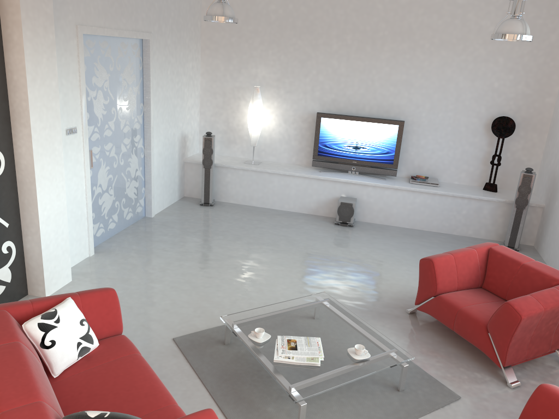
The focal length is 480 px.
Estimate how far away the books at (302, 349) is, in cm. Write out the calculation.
Endpoints: (274, 350), (323, 354)
Actual span ≈ 37.4 cm
Span in pixels = √((323 − 274)² + (354 − 350)²) = 49 px
Depth = focal length × actual span ÷ span in pixels = 480 × 37.4 ÷ 49 = 366.4 cm
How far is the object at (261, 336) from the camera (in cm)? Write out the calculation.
Endpoints: (252, 330), (265, 342)
Actual span ≈ 14.1 cm
Span in pixels = √((265 − 252)² + (342 − 330)²) = 18 px
Depth = focal length × actual span ÷ span in pixels = 480 × 14.1 ÷ 18 = 376.0 cm
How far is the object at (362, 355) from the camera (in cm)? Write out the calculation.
Endpoints: (349, 354), (370, 353)
Actual span ≈ 16.1 cm
Span in pixels = √((370 − 349)² + (354 − 353)²) = 21 px
Depth = focal length × actual span ÷ span in pixels = 480 × 16.1 ÷ 21 = 368.0 cm
